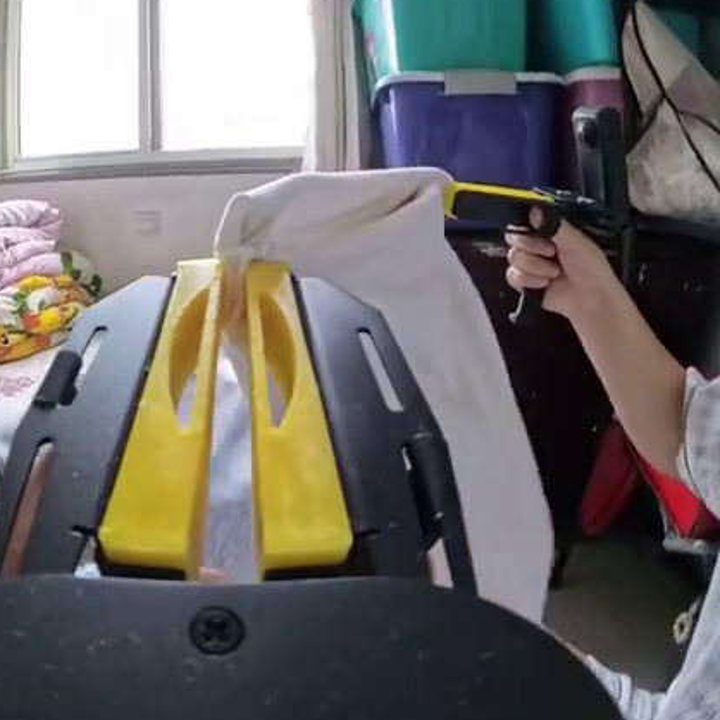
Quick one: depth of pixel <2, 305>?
Around 114.9 centimeters.
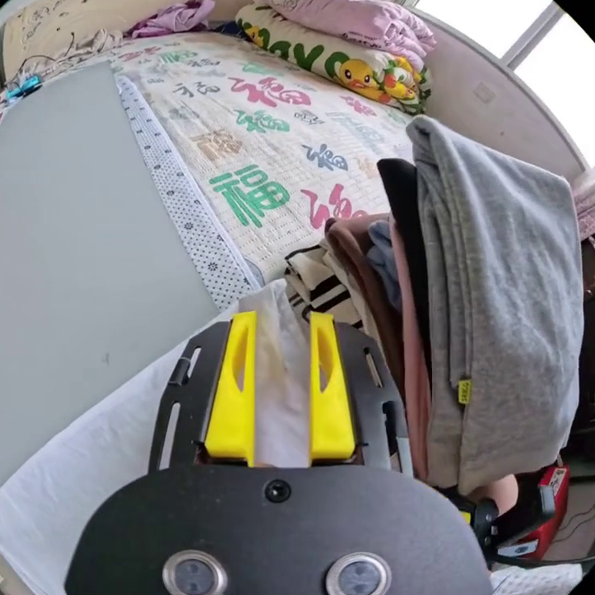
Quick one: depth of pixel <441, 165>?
Around 14.8 centimeters.
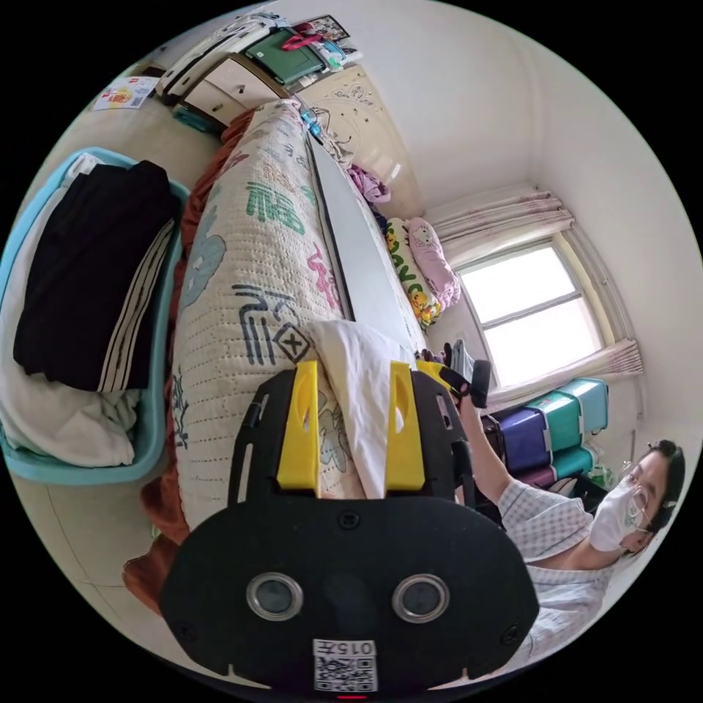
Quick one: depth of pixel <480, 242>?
Around 188.9 centimeters.
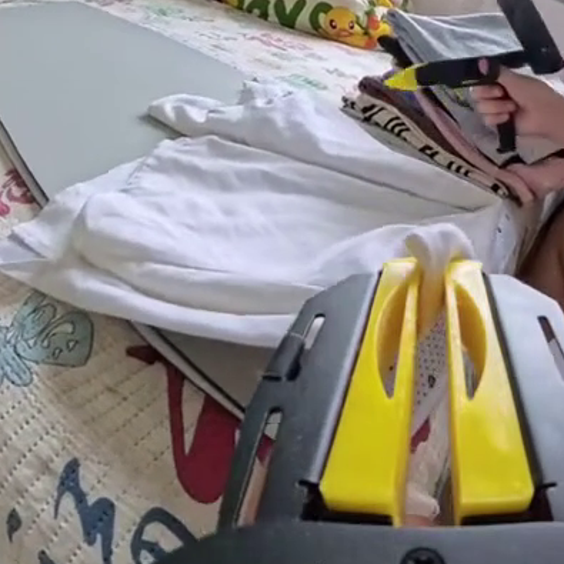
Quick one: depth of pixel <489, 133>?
Around 58.3 centimeters.
